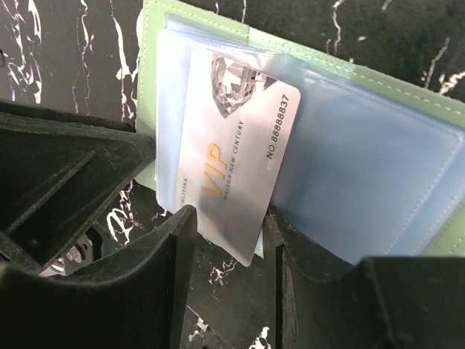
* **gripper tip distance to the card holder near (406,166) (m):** 0.078
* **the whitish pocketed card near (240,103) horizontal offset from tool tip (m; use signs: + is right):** +0.007
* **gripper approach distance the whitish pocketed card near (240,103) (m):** 0.021
